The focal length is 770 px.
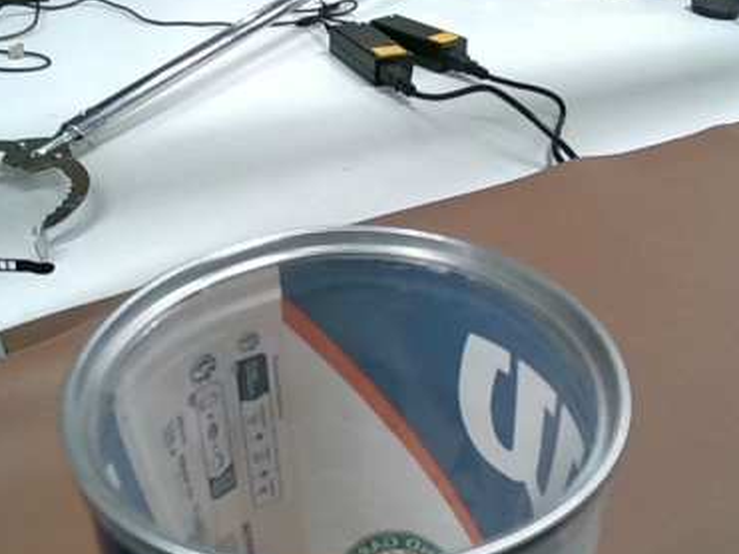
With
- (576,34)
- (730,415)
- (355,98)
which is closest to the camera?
(730,415)

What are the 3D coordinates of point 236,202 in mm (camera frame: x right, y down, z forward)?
(-95, -53, 561)

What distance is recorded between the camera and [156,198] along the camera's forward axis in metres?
0.558

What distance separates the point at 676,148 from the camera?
0.659m

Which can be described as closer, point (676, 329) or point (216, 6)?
point (676, 329)

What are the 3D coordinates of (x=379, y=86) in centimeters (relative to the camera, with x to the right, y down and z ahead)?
(1.1, -18.5, 75.7)

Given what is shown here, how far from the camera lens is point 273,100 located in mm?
716

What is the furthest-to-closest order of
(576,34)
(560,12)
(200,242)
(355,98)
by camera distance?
(560,12) > (576,34) > (355,98) > (200,242)

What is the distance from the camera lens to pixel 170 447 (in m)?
0.139

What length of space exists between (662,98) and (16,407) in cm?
66.6

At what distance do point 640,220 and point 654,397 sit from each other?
190 millimetres

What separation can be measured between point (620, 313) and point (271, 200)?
25.7 centimetres

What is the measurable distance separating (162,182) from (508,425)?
47.7 cm

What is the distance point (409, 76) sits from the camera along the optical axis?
757 millimetres

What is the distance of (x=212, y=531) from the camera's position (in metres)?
0.152

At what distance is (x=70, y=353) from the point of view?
0.397m

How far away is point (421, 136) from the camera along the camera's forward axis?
669mm

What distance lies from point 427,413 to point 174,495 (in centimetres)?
5.1

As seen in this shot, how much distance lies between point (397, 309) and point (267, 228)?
39.1 cm

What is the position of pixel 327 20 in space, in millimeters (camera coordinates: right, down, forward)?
(-46, -286, 874)

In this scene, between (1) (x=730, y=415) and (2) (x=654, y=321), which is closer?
(1) (x=730, y=415)

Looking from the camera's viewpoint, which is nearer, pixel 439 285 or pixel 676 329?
pixel 439 285

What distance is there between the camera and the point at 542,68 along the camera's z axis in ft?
2.691
